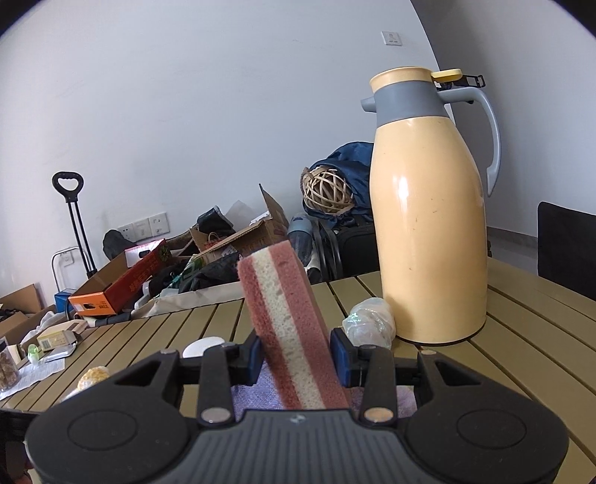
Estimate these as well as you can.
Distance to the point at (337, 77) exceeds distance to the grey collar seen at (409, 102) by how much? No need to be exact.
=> 76 cm
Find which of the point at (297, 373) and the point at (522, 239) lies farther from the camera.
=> the point at (522, 239)
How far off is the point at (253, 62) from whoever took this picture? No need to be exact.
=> 95 cm
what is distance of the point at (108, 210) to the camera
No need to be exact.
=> 104 cm
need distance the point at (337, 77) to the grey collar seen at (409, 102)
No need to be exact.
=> 100 cm
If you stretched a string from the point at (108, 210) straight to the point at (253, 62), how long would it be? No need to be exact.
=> 93 cm
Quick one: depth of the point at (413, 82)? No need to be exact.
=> 23 cm
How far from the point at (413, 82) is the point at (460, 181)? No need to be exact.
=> 12 cm
